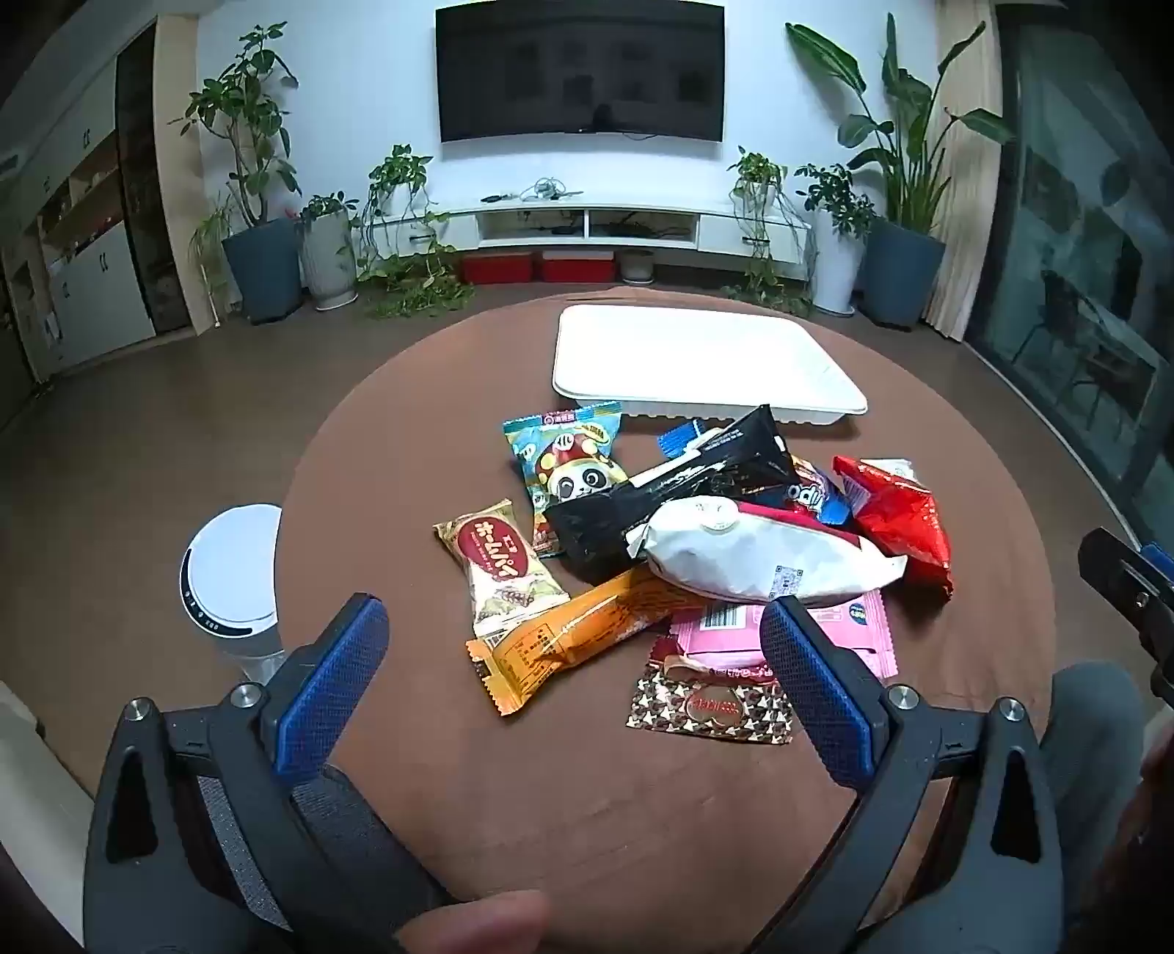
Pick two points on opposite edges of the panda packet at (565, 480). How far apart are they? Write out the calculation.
Physical size ≈ 7.1 cm
Edge pixels: (527, 488), (622, 469)
Size in pixels = sqrt((622 - 527)^2 + (488 - 469)^2) = 97 px
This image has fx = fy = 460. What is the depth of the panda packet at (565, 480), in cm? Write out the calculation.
Depth = focal length * physical size / size in pixels = 460 * 7.1 / 97 = 33.7 cm
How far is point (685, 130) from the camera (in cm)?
162.0
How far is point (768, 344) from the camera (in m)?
0.48
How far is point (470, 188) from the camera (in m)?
1.81
